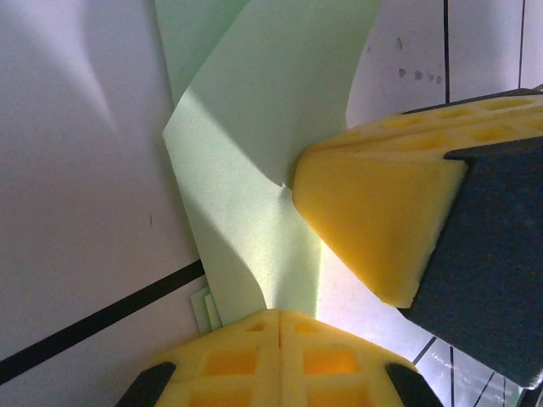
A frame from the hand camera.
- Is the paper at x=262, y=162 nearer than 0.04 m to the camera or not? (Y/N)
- N
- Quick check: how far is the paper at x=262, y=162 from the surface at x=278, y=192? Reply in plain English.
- Going straight from the paper at x=262, y=162 to the surface at x=278, y=192 covers 0.010 m.
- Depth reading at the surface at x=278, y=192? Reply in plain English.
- The camera is separated from the surface at x=278, y=192 by 0.088 m.
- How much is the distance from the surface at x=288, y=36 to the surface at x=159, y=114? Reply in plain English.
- The surface at x=159, y=114 lies at a distance from the surface at x=288, y=36 of about 0.039 m.
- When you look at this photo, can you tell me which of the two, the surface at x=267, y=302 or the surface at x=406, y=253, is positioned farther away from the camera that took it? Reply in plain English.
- When the surface at x=267, y=302 and the surface at x=406, y=253 are compared by camera distance, the farther is the surface at x=267, y=302.
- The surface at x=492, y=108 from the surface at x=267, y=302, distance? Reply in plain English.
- The distance from the surface at x=492, y=108 to the surface at x=267, y=302 is 0.078 m.
